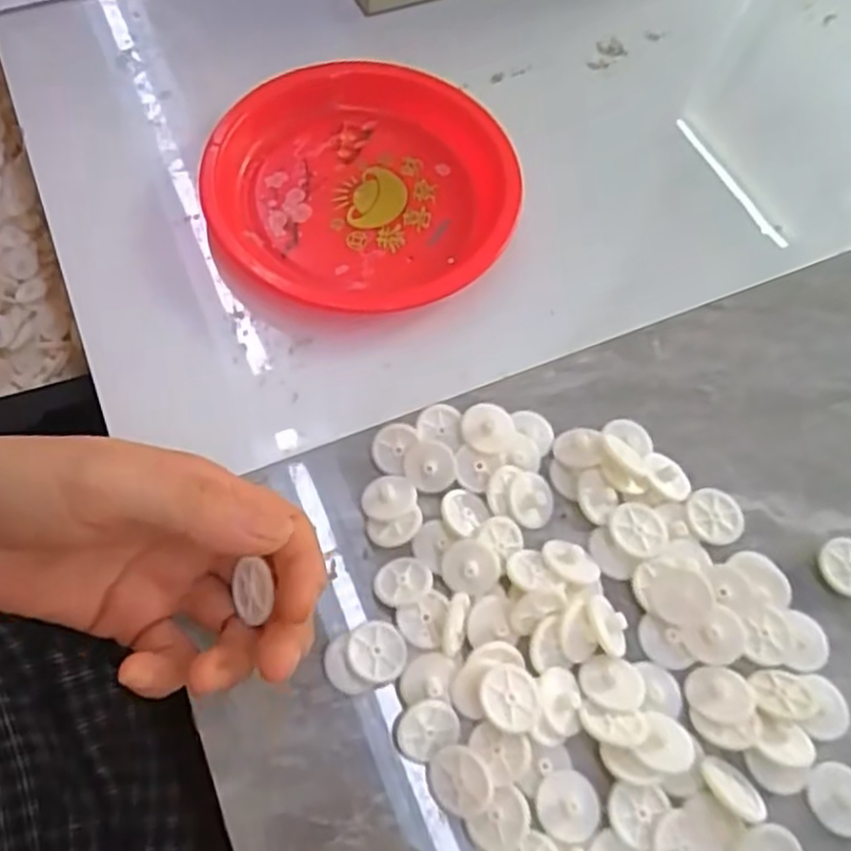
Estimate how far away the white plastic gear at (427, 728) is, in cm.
26.5
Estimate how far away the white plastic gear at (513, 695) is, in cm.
26.6
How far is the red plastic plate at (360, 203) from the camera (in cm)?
37.7
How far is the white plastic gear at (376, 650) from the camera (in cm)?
27.6
